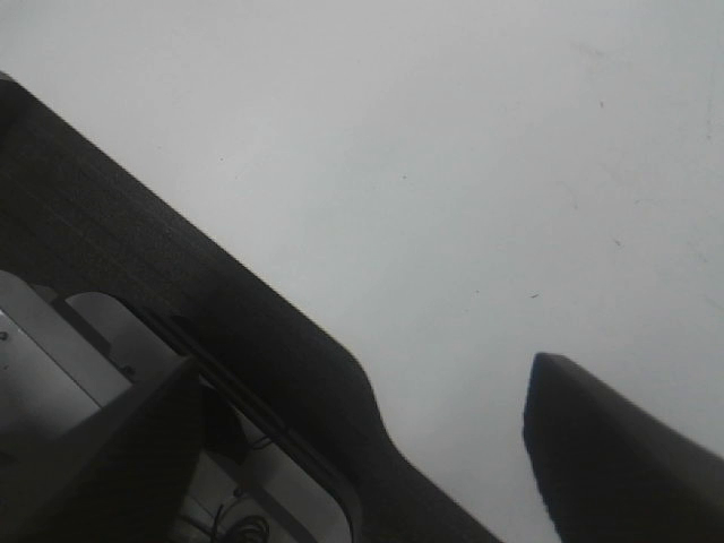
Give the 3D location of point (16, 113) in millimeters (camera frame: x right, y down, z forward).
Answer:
(-759, -297, 1252)

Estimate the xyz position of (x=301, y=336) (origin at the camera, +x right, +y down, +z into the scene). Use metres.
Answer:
(-0.114, 0.165, 1.060)

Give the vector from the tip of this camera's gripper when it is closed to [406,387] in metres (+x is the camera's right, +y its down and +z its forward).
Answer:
(0.024, 0.044, 0.186)

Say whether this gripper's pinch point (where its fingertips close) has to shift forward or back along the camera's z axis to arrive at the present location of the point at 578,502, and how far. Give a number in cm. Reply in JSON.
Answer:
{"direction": "back", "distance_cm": 2.3}

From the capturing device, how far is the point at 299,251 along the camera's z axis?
328 millimetres

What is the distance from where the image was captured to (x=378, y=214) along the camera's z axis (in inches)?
12.85

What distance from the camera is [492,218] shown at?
1.041ft

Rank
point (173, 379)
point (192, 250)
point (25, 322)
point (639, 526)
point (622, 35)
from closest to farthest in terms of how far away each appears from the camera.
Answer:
point (639, 526) → point (173, 379) → point (622, 35) → point (25, 322) → point (192, 250)

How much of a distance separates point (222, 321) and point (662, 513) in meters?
1.066

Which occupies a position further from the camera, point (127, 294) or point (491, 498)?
point (127, 294)

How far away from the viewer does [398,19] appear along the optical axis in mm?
347

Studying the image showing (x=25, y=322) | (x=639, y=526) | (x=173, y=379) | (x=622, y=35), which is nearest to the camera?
(x=639, y=526)

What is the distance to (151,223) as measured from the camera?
115.3 centimetres

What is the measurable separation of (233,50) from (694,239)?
28.9 cm

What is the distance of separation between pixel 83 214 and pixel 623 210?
1.134m

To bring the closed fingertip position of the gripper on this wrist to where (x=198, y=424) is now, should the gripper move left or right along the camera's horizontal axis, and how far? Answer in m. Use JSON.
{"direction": "left", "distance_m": 0.034}

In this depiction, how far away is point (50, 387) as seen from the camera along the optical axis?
0.625 meters

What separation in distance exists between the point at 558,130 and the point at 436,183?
0.075m

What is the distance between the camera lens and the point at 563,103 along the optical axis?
1.064ft

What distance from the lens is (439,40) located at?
341mm

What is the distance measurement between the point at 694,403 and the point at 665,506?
0.254 metres

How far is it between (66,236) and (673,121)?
1169mm

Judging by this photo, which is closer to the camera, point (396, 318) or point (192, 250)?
point (396, 318)

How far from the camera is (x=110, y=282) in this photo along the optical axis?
1.143 meters

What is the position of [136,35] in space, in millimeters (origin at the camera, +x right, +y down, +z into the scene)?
(-147, -139, 370)

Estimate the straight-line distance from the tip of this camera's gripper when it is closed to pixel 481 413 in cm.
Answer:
19.7

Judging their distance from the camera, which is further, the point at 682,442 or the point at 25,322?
the point at 25,322
